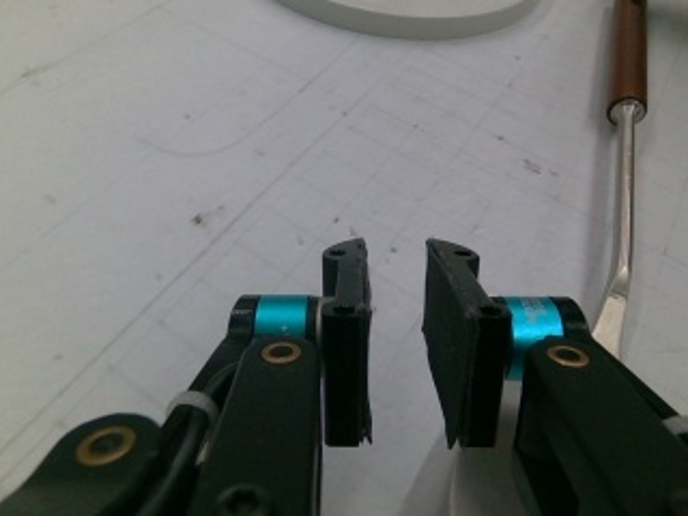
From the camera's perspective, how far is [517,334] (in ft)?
0.257

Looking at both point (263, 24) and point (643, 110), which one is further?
point (263, 24)

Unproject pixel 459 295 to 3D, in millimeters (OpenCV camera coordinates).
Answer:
(20, 7, 82)

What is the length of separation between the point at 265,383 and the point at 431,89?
20.6cm

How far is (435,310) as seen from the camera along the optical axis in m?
0.096

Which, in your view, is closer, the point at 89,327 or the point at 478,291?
the point at 478,291

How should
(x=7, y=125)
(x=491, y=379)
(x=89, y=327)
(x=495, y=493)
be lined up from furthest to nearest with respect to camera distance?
(x=7, y=125) > (x=89, y=327) > (x=495, y=493) > (x=491, y=379)

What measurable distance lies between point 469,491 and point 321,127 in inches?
6.16

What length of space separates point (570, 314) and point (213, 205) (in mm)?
141

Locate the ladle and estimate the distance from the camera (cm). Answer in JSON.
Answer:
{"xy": [631, 65], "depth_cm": 23.4}

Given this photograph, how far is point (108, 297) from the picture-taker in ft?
0.524

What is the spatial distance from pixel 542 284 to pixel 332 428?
126mm

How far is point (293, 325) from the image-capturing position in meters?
0.082

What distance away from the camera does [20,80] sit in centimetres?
21.3

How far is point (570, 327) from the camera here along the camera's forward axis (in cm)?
8.0

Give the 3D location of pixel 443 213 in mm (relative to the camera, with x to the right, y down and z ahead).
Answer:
(41, -18, 192)

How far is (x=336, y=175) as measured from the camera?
7.80 inches

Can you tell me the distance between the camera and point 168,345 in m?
0.153
